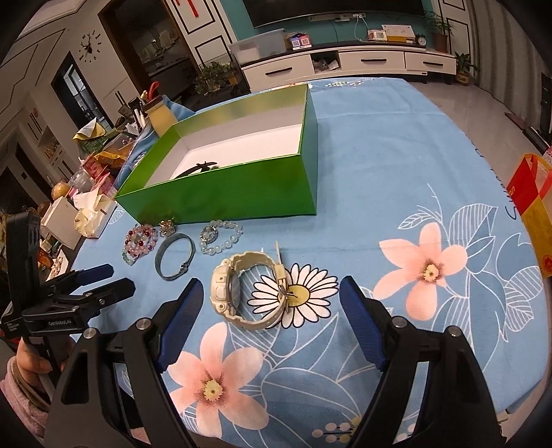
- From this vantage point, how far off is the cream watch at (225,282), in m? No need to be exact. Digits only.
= 0.15
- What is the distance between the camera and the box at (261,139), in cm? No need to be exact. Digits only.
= 34
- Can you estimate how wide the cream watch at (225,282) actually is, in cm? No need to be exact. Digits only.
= 6
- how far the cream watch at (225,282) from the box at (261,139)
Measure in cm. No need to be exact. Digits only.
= 27
